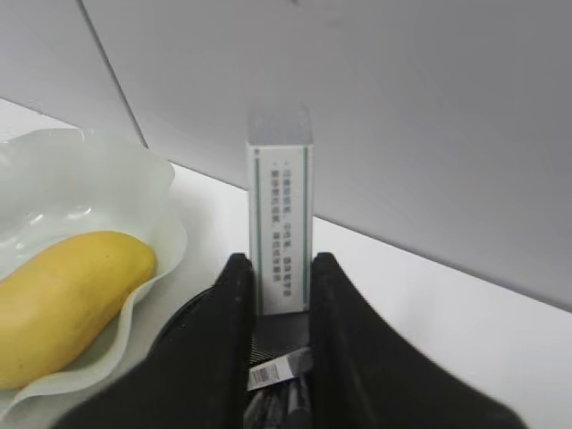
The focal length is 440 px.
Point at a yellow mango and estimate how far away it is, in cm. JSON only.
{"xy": [63, 297], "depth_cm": 24.9}
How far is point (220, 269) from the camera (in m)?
0.306
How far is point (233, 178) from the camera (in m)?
0.346
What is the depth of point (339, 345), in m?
0.077
